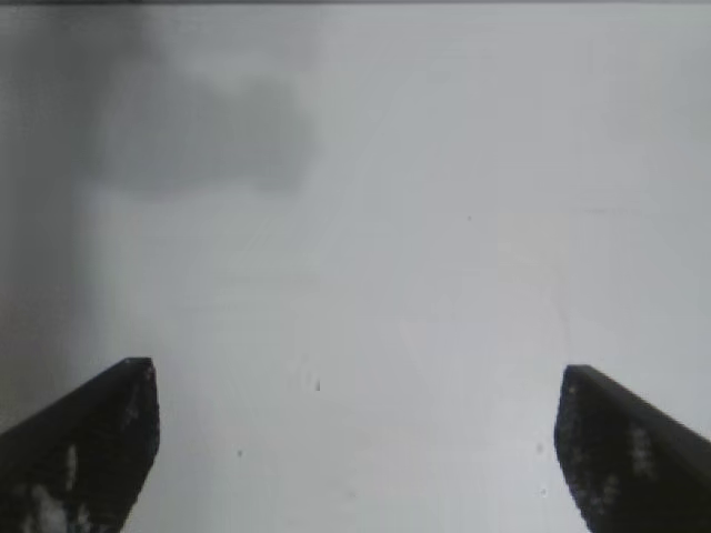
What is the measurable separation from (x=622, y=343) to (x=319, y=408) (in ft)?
0.625

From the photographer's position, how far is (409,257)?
1.151 feet

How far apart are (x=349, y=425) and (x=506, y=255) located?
0.470 feet

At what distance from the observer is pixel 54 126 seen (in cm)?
34.9

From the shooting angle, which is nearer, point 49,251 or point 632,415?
point 632,415

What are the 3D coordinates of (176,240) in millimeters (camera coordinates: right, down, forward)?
(-113, -9, 352)

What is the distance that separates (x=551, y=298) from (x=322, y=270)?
0.142 m

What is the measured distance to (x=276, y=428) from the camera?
0.356 m

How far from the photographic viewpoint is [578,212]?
1.144 feet

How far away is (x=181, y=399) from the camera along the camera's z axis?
1.167 ft

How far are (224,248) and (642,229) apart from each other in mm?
255

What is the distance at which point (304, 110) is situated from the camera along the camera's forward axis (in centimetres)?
34.8

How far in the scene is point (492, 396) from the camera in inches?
13.94

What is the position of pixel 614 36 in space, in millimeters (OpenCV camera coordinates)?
(153, -131, 345)

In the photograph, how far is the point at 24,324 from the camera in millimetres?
352

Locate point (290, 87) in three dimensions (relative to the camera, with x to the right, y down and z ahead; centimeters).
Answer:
(-4.2, -10.2, 34.8)

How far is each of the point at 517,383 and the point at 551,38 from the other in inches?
8.31

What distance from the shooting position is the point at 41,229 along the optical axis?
13.86 inches

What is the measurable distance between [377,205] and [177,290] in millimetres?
134

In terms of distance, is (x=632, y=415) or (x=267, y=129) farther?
(x=267, y=129)

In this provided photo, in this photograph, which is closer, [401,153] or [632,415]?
[632,415]
